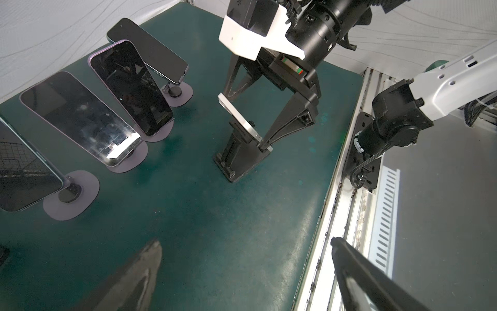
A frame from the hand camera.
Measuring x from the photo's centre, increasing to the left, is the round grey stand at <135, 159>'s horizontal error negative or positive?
positive
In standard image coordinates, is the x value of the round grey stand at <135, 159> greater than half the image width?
no
